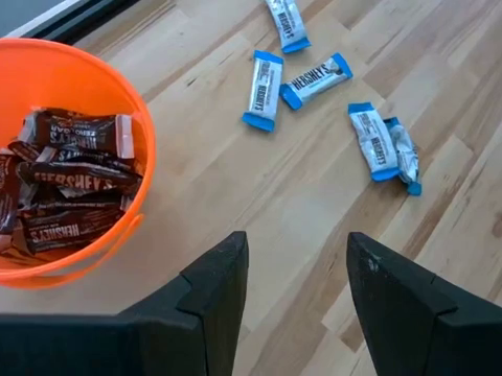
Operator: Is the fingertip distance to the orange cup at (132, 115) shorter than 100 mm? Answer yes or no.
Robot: No
